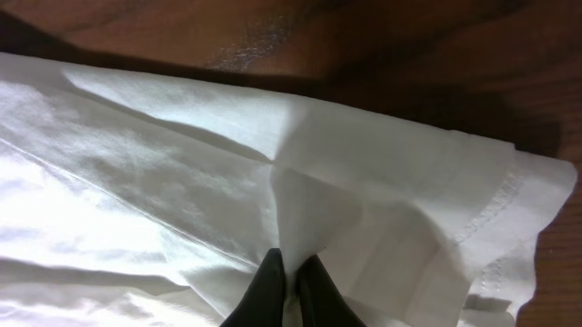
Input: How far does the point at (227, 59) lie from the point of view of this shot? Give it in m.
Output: I'd say 0.112 metres.
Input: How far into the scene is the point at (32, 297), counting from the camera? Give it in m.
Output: 0.169 metres or so.
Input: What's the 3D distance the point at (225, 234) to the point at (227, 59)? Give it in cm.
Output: I get 7.5 centimetres.
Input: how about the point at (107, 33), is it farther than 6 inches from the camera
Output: No.
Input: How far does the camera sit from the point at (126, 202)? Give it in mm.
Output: It's about 134 millimetres away.
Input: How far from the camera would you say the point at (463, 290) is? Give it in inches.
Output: It's roughly 4.9 inches from the lens.
